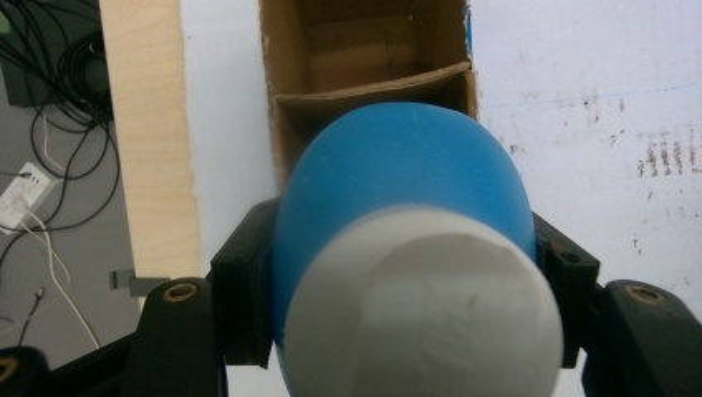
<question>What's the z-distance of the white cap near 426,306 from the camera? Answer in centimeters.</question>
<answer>It's 5.4 cm away.</answer>
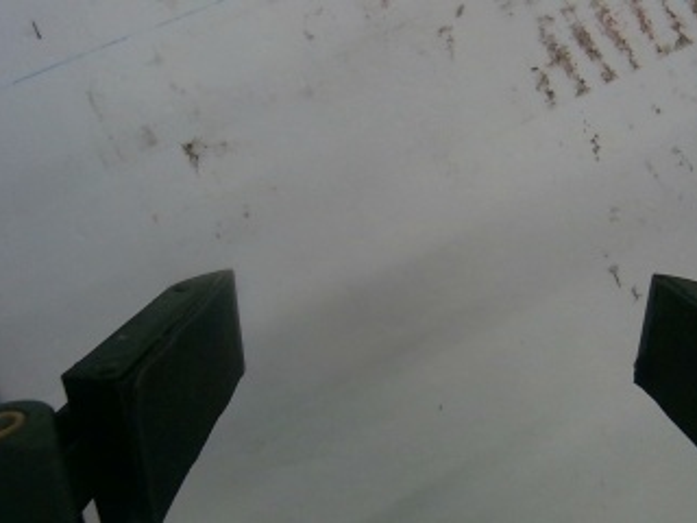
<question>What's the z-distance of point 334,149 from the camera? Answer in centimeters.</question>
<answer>It's 15.3 cm away.</answer>
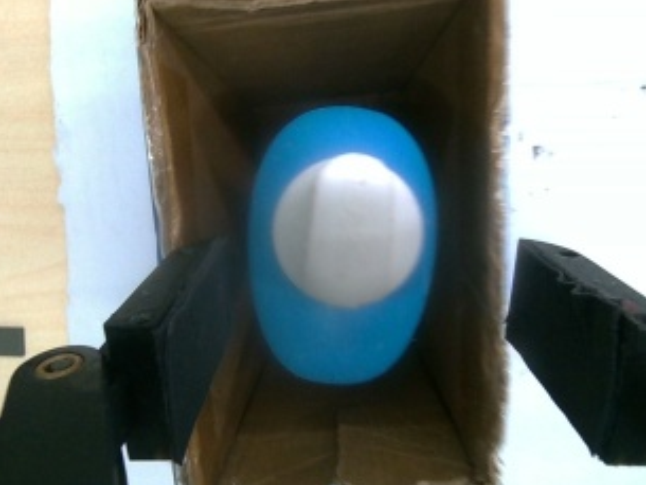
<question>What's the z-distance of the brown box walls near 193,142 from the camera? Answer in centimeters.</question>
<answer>It's 15.5 cm away.</answer>
